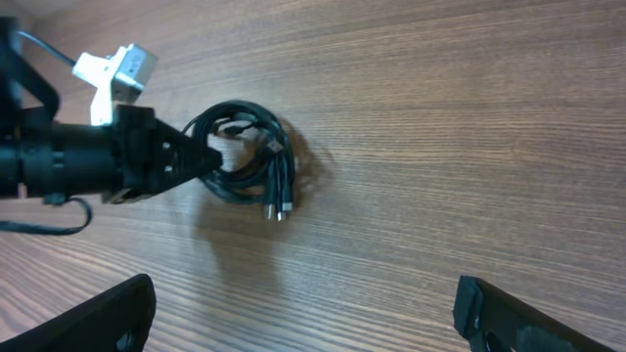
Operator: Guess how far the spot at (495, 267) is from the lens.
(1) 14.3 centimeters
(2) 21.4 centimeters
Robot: 2
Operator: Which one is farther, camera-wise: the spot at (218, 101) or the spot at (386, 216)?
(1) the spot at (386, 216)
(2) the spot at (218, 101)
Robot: 2
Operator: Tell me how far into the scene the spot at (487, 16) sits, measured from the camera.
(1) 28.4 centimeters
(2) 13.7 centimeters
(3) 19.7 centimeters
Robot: 1
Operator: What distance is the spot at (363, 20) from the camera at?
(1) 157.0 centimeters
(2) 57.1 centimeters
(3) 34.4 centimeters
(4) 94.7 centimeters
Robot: 3
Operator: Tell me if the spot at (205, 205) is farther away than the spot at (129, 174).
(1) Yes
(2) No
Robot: 1
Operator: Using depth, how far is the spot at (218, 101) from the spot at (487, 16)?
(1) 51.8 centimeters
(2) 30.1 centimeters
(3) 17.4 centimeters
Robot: 2
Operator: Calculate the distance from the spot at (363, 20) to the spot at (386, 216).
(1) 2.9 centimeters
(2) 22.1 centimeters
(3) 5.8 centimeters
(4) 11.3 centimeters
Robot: 2
